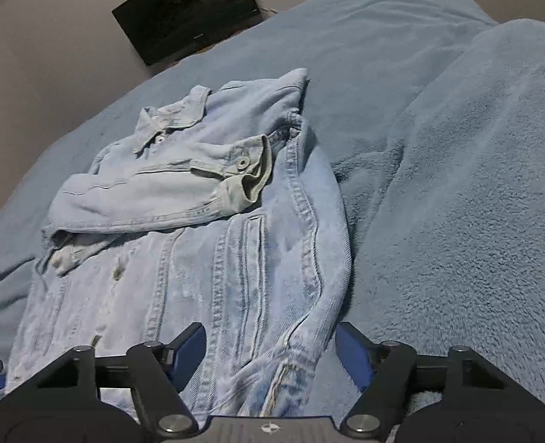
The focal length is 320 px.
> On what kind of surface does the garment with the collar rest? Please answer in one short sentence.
It rests on a surface covered with grey-blue fabric.
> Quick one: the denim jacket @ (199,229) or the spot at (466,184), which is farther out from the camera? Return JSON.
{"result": "denim jacket @ (199,229)"}
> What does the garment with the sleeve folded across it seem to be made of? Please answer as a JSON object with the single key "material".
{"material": "denim"}
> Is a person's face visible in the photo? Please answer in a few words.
No, there is not.
